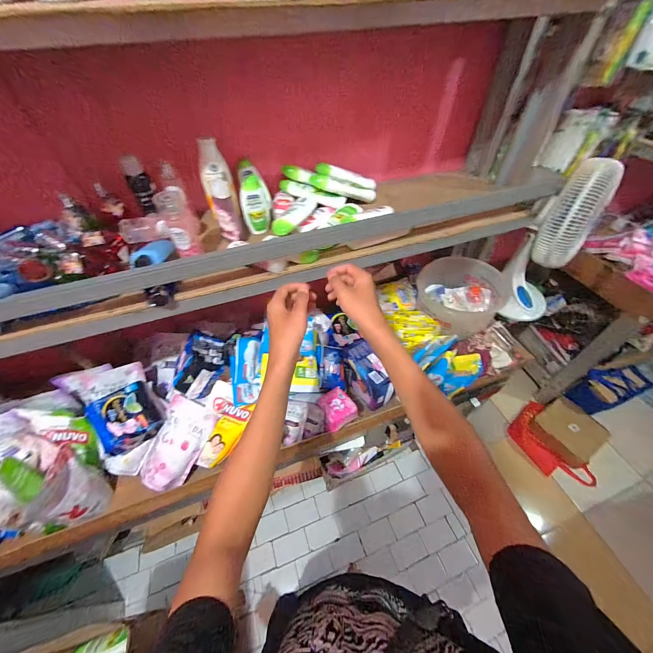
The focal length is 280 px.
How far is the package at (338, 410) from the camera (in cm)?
72.2
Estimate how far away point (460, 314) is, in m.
0.826
